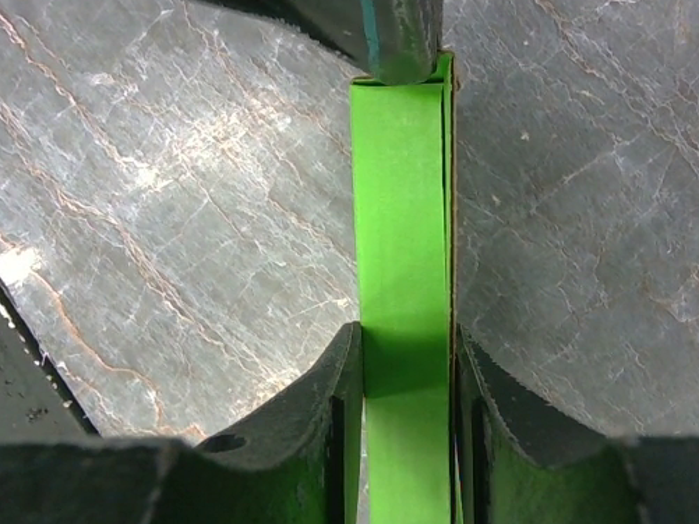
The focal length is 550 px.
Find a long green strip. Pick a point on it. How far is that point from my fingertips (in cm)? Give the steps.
Where the fingertips would meet: pixel (407, 336), depth ≈ 14.9 cm
Long green strip: pixel (401, 123), depth ≈ 12.7 cm
Ahead = object depth − fingertip depth = 12.7 − 14.9 = -2.2 cm
Right of the fingertips ≈ -0.1 cm
Down from the fingertips ≈ -5.2 cm
Straight-line distance = √(ahead² + right² + down²) = √((-2.2)² + (-0.1)² + (-5.2)²) = 5.6 cm
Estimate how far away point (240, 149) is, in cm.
21.2
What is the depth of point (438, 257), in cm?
13.2
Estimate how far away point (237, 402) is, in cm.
23.1
